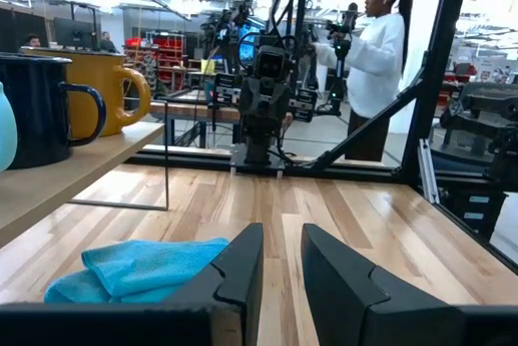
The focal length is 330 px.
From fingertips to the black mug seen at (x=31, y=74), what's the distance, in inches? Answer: 10.2 in.
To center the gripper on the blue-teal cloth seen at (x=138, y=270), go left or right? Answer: Left.
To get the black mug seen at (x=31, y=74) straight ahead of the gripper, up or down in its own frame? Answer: Up.
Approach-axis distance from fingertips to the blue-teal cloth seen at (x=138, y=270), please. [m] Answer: 0.176 m.
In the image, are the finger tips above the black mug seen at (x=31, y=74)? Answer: No.
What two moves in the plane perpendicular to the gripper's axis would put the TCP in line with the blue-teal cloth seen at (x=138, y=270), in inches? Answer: Left: 5.1 in, down: 5.4 in.
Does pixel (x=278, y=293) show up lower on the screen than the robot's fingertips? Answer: Yes.
